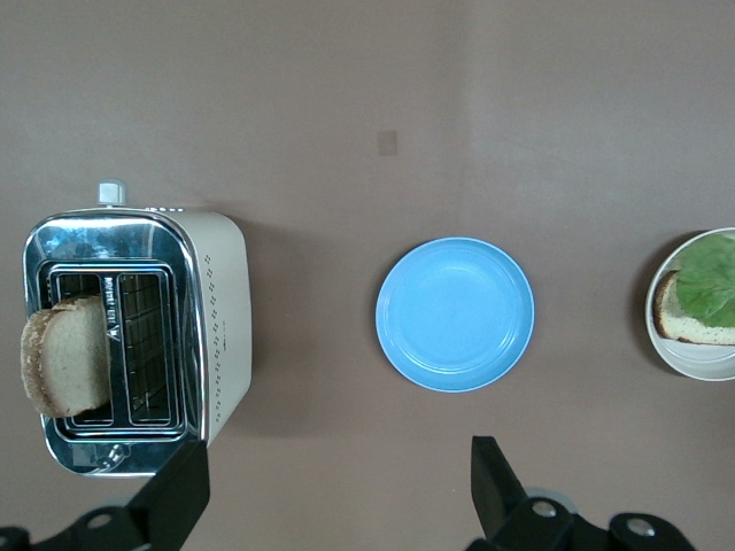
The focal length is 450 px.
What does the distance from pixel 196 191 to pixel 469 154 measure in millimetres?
340

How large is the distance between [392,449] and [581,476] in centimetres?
26.7

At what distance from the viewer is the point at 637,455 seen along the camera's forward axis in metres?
0.609

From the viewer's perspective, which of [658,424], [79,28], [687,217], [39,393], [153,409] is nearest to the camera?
[39,393]

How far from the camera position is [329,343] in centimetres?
58.1

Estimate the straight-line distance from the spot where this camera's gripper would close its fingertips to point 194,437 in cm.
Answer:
30.0

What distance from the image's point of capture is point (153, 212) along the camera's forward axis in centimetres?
37.9

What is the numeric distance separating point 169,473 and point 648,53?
654mm

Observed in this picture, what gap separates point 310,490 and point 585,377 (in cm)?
40.4

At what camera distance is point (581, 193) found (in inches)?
21.90

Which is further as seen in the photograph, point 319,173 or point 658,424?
point 658,424

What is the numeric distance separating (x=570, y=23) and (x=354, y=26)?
25.8 cm

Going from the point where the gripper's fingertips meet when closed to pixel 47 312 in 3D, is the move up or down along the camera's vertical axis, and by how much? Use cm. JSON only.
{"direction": "up", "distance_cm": 3.6}

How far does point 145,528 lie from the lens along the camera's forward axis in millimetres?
110

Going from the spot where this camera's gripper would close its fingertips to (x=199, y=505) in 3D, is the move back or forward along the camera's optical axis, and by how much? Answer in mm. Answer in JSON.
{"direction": "back", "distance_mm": 21}

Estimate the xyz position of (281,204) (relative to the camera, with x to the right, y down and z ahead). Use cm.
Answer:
(-11.1, -9.4, 55.4)

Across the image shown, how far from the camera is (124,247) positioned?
37.6 cm

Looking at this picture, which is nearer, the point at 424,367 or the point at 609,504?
the point at 424,367

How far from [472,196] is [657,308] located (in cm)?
27.7

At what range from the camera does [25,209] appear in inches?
21.69

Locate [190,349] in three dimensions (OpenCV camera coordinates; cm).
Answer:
(-16.1, 6.2, 39.5)

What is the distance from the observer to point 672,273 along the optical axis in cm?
55.9

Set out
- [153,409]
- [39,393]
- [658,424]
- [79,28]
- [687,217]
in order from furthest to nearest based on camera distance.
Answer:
1. [658,424]
2. [687,217]
3. [79,28]
4. [153,409]
5. [39,393]

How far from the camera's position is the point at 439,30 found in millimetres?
526

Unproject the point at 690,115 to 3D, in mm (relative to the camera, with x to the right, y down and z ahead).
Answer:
(394, -204, 544)

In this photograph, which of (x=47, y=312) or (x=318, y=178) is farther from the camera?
(x=318, y=178)

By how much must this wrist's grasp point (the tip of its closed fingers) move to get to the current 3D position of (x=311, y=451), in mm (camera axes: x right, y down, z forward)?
(-70, 170, 438)
